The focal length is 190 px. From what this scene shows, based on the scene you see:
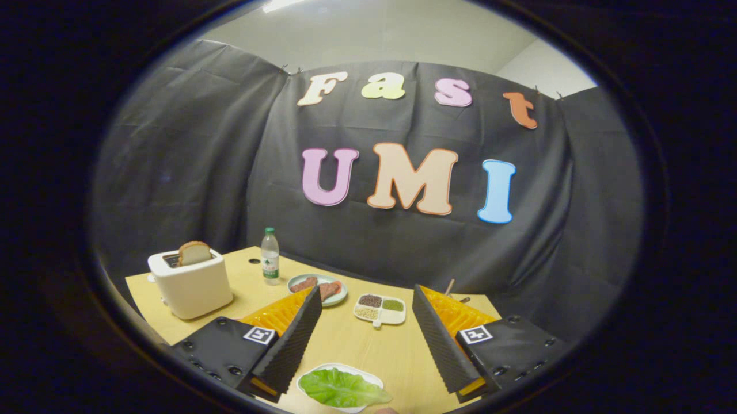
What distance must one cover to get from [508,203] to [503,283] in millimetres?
422

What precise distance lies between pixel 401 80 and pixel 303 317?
1068mm

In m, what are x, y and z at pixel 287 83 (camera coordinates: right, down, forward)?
(-0.580, -1.018, 0.864)

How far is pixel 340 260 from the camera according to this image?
0.86 metres

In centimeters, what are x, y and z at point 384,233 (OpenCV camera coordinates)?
(4.5, 9.1, 79.6)

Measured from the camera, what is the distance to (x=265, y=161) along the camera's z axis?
927mm

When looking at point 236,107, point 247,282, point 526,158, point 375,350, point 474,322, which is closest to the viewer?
point 474,322

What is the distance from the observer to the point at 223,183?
760 mm

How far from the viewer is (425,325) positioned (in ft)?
0.32

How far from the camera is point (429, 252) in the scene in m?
0.76

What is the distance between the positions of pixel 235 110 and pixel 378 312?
129.7 cm

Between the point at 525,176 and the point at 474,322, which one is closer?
the point at 474,322

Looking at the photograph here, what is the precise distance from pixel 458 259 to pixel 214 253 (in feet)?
2.87

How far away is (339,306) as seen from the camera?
1.742 feet

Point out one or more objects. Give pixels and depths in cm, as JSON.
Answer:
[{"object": "divided dish", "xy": [380, 318], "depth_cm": 47.6}, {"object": "plate", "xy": [339, 287], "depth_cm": 62.0}, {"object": "worktop", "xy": [356, 345], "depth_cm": 35.4}]

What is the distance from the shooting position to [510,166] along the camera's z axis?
633 millimetres

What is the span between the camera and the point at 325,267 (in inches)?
34.58

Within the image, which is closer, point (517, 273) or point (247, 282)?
point (247, 282)
